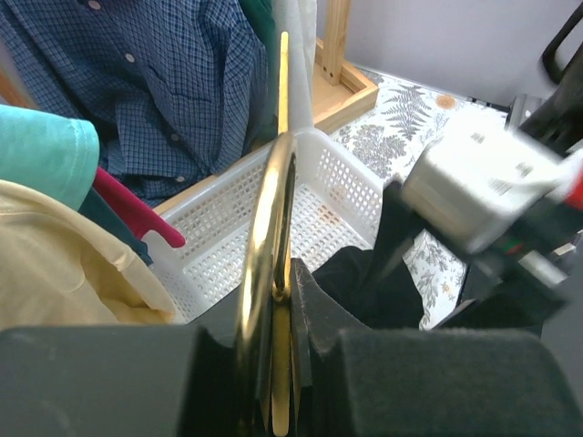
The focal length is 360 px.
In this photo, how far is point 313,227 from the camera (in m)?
0.61

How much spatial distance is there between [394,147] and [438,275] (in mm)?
261

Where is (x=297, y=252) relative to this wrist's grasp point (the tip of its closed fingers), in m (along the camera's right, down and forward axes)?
(0.023, 0.033, 0.442)

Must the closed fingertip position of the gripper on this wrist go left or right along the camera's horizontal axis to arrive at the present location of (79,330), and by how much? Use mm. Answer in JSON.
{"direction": "left", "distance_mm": 18}

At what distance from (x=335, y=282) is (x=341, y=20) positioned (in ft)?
1.57

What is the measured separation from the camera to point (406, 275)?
47.4 centimetres

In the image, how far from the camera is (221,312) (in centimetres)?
8.7

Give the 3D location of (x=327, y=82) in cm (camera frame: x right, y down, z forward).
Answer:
(9.3, -30.2, 77.2)

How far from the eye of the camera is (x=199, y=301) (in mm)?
550

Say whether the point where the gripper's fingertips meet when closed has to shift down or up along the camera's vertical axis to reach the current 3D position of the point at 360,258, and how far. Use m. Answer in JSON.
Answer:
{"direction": "down", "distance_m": 0.030}

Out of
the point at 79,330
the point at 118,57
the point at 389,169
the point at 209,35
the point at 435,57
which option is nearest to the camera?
the point at 79,330

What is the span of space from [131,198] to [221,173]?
25.3cm

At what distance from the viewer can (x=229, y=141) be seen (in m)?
0.51

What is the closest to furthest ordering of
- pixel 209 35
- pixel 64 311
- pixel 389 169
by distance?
pixel 64 311 → pixel 209 35 → pixel 389 169

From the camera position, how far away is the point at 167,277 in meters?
0.52

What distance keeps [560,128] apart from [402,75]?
0.70 metres

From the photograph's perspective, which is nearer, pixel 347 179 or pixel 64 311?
pixel 64 311

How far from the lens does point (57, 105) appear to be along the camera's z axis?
527mm

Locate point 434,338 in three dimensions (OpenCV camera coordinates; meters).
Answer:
(0.014, 0.011, 0.033)

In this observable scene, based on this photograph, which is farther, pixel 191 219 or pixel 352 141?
pixel 352 141

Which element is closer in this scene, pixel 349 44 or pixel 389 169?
pixel 389 169

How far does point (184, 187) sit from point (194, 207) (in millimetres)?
90

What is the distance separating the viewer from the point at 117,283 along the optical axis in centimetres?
35.2

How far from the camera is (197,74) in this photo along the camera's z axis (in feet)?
1.37

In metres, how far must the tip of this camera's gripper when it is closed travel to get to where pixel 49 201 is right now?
0.17

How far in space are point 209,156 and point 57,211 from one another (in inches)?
14.00

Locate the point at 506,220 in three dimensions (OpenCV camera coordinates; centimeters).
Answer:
(8.2, 0.0, 13.1)
